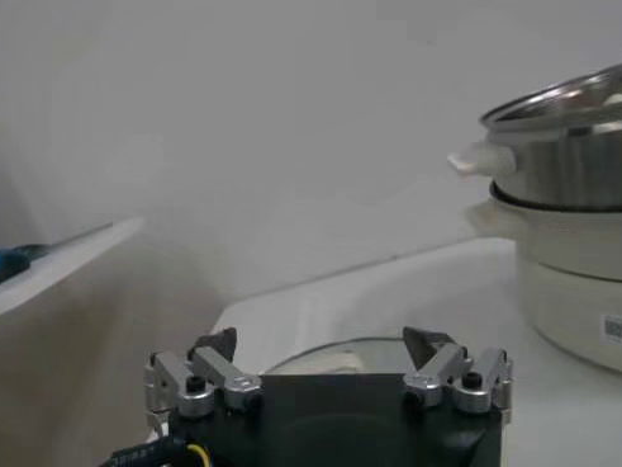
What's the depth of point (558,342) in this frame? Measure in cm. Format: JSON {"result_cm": 37.5}
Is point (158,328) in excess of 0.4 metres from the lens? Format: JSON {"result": true}
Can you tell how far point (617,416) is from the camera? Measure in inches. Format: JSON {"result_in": 12.0}
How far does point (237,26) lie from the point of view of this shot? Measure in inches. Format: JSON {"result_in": 26.0}
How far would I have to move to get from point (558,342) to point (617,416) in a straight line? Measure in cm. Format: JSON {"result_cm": 7.9}
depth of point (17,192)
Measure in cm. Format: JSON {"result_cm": 76.5}
